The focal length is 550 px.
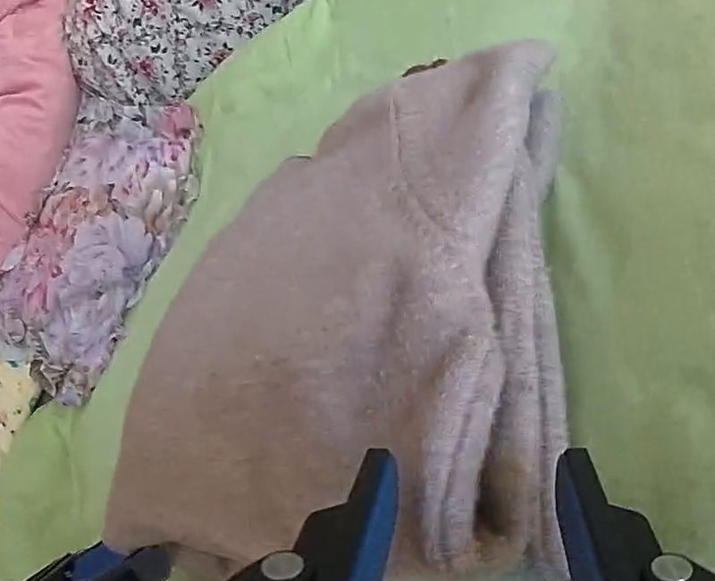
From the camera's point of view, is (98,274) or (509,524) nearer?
(509,524)

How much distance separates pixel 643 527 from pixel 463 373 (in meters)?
0.068

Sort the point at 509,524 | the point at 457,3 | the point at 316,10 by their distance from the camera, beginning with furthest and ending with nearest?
1. the point at 316,10
2. the point at 457,3
3. the point at 509,524

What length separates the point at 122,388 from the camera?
0.500 m

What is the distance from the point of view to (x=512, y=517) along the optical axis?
0.122 metres

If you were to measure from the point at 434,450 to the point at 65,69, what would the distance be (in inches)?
33.24

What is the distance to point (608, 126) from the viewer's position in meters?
0.212

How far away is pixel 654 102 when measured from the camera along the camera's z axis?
0.194m

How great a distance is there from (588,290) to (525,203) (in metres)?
0.040

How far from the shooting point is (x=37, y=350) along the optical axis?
25.45 inches

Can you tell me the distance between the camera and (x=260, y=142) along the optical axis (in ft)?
1.915

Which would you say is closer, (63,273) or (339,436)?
(339,436)

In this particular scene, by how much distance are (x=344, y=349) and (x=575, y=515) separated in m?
0.101

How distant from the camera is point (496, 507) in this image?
12.7 cm

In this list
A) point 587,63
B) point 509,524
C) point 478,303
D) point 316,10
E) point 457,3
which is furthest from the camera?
point 316,10

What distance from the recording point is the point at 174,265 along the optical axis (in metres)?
0.631

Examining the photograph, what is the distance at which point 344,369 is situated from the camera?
171 millimetres

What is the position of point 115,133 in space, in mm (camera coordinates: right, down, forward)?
(-372, -234, 755)

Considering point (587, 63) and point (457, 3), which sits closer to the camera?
point (587, 63)

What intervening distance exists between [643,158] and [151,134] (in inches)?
28.99

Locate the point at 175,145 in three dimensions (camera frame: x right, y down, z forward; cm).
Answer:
(-26.3, -20.4, 73.8)

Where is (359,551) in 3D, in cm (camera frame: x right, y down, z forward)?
(-0.1, 4.2, 8.3)
